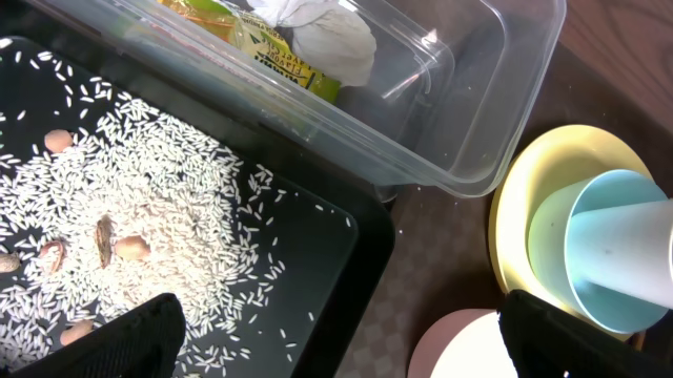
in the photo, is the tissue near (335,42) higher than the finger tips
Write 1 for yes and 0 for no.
1
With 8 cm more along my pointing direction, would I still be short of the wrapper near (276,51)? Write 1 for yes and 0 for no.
1
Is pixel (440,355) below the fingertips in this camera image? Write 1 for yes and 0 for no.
1
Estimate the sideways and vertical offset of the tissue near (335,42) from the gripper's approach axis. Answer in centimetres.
0.1 cm left, 6.2 cm up
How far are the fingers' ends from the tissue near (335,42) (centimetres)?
~17.3 cm
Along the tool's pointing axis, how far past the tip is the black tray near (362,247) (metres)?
~0.128 m
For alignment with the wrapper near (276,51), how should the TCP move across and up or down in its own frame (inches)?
1.5 in left, 2.2 in up
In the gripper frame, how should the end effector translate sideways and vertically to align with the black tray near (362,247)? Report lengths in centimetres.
1.7 cm right, 7.0 cm down
